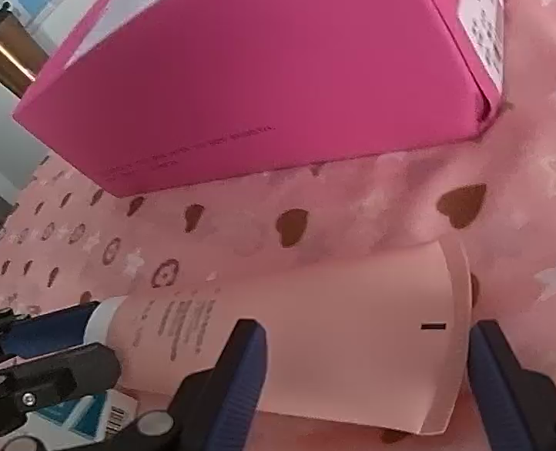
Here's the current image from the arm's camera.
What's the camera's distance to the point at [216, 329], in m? Roughly 0.155m.
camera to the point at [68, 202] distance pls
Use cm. Roughly 42.6cm from the viewpoint.
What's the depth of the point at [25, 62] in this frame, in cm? The point at [25, 62] sits about 52.6cm away.
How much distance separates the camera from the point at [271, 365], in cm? I'd estimate 13.5cm.
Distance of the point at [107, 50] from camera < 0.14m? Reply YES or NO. NO
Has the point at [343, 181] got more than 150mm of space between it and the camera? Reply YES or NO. YES
